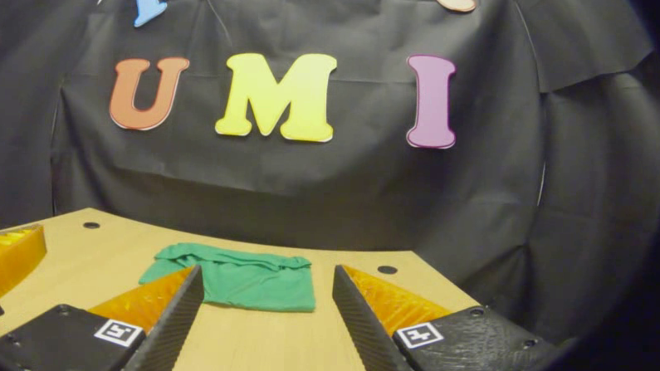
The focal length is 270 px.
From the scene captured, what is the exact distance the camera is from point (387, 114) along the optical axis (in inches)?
28.17

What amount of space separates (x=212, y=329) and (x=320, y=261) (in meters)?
0.397

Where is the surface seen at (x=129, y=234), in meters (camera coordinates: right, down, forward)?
(-0.564, 0.186, 0.601)

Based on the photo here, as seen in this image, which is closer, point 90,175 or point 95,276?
point 95,276

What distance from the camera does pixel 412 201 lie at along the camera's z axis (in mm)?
785

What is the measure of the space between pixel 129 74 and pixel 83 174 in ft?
1.566

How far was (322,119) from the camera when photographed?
0.729 meters

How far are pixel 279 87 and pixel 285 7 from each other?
1.142 feet

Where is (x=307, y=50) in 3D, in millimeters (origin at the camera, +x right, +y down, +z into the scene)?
(-52, -471, 722)

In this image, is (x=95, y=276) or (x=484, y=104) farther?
(x=484, y=104)

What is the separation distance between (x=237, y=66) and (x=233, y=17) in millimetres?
232

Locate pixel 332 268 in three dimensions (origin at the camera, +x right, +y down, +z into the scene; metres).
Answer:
(0.015, 0.251, 0.682)

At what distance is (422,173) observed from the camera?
2.483 feet

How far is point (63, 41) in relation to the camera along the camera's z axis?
1.566 feet

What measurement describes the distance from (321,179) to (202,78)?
0.526 metres

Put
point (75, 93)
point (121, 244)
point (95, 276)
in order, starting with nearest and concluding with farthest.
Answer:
1. point (95, 276)
2. point (121, 244)
3. point (75, 93)

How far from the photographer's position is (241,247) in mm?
727

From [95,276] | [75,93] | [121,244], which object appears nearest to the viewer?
[95,276]

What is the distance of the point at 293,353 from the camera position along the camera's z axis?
1.124 ft

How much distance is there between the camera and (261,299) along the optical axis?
468 mm

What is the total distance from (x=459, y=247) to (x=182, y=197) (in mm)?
915

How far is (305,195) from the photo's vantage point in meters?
0.754

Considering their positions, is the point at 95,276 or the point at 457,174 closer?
the point at 95,276
